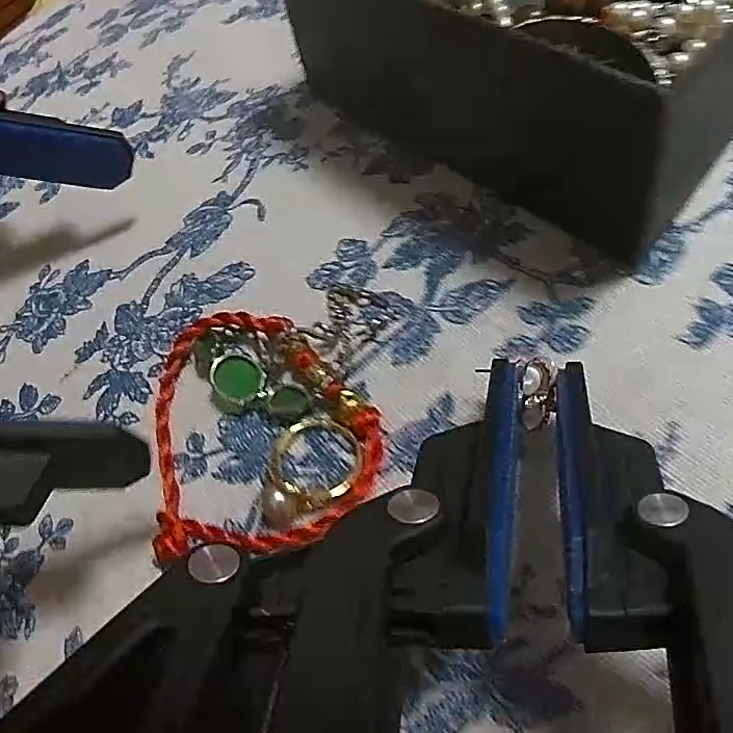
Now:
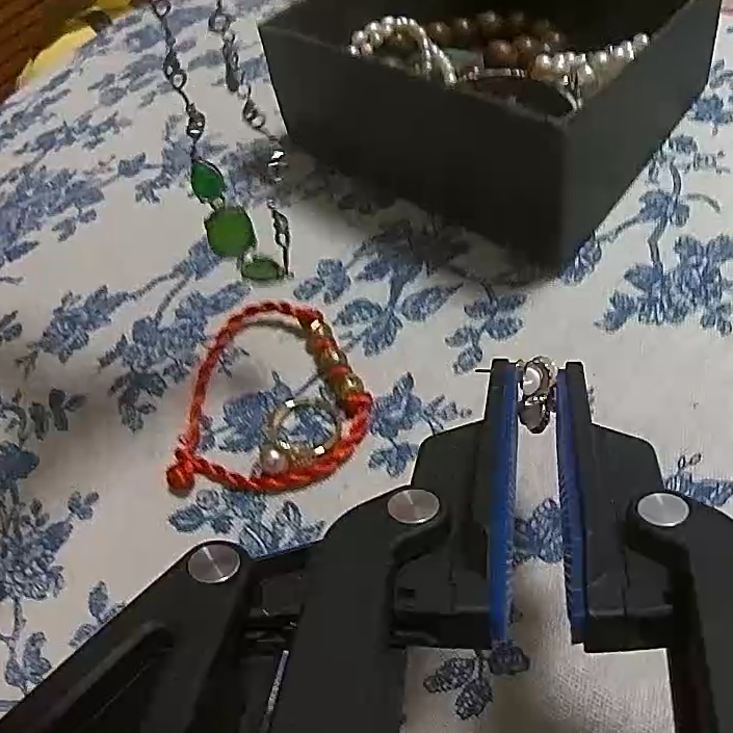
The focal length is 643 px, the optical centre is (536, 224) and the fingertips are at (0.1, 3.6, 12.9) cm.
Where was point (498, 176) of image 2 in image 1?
[571, 148]
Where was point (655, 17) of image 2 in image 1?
out of view
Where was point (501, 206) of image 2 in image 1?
[571, 182]
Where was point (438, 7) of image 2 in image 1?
out of view
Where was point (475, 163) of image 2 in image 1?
[542, 130]
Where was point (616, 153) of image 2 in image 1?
[706, 123]
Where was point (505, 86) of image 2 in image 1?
[571, 35]
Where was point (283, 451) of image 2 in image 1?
[289, 491]
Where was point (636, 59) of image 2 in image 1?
out of view
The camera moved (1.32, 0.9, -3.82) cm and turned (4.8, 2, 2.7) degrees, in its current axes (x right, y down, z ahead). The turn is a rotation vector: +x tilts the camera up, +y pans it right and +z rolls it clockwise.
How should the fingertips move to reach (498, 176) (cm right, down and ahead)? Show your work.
In image 1: (571, 148)
Lens distortion: small
Corrected for the turn = (571, 148) rotated by (-4.8, -2, -2.7) degrees = (546, 201)
Disparity in x = 546 - 498 = 48 px
Pixels from centre = 546 - 536 = 10 px
Depth = (focal length · move right - pixels from centre · move ahead) / disparity = (643 · 1.32 - 10 · (-3.82)) / 48 = (848.76 - (-38.2)) / 48 = 886.96 / 48 = 18.5 cm
Right of the camera = (x - centre x) · depth / focal length = (498 - 536) · 18.5 / 643 = -1.1 cm
Down from the camera = (y - centre y) · depth / focal length = (176 - 224) · 18.5 / 643 = -1.4 cm
Offset = (right, down, depth) - fingertips = (-1.1, -1.4, 18.5) - (0.1, 3.6, 12.9) = (-1.2, -5.0, 5.6) cm
Between the fingers? no
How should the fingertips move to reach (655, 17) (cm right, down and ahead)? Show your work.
In image 1: out of view, so can't triangulate
Estimated depth ≈ 25.5 cm
Right of the camera ≈ 5.0 cm
Down from the camera ≈ -8.7 cm
Offset = (right, down, depth) - fingertips = (5.0, -8.7, 25.5) - (0.1, 3.6, 12.9) = (4.9, -12.3, 12.6) cm
Between the fingers? no
